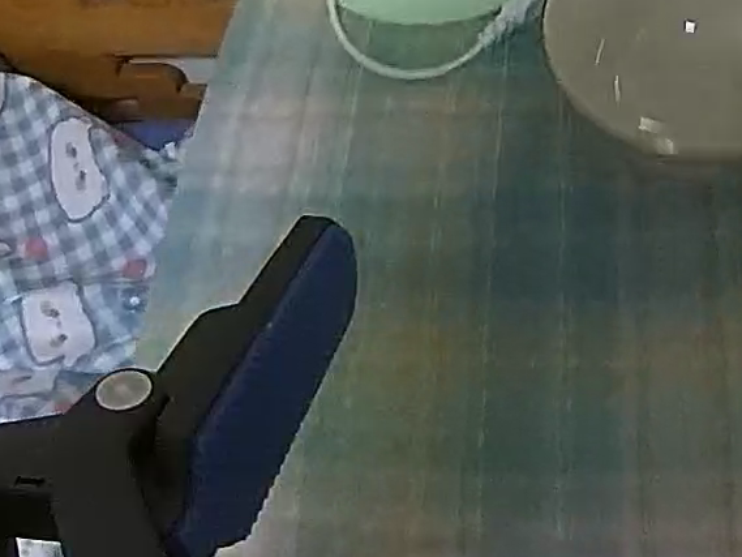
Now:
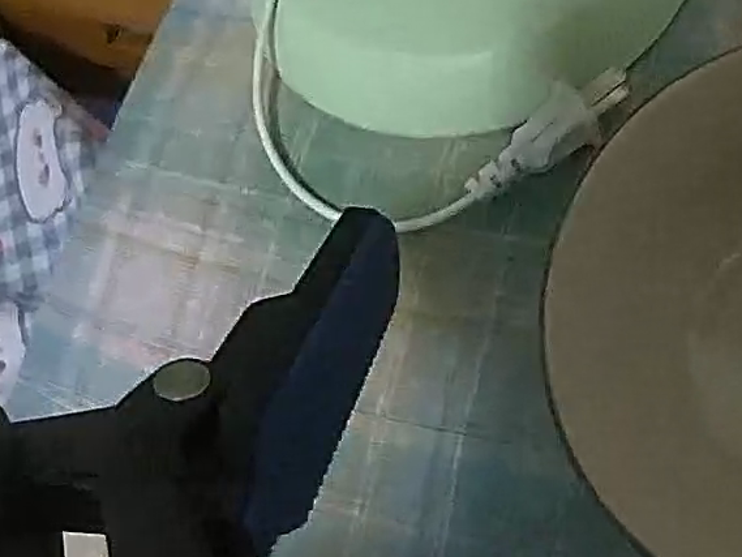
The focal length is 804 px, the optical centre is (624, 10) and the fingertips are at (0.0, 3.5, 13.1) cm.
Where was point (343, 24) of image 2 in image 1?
out of view
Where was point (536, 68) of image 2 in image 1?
out of view
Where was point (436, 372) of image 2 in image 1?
[472, 143]
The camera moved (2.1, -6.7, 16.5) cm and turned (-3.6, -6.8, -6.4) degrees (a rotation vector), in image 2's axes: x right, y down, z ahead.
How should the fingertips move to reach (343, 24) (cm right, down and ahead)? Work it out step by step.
In image 1: out of view, so can't triangulate
Depth by eye ≈ 25.4 cm
Right of the camera ≈ -9.3 cm
Down from the camera ≈ 0.4 cm
From the fingertips = (right, down, depth) - fingertips = (-9.3, 0.4, 25.4) - (0.0, 3.5, 13.1) = (-9.3, -3.1, 12.3) cm
Is that point where the fingertips would close? no
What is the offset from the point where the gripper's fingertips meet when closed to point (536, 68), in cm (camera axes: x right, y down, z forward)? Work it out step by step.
In image 1: out of view, so can't triangulate
Depth by eye ≈ 24.3 cm
Right of the camera = (x - centre x) · depth / focal length = (536 - 624) · 24.3 / 804 = -2.7 cm
Down from the camera = (y - centre y) · depth / focal length = (68 - 10) · 24.3 / 804 = 1.8 cm
From the fingertips = (right, down, depth) - fingertips = (-2.7, 1.8, 24.3) - (0.0, 3.5, 13.1) = (-2.7, -1.7, 11.2) cm
Is that point where the fingertips would close? no
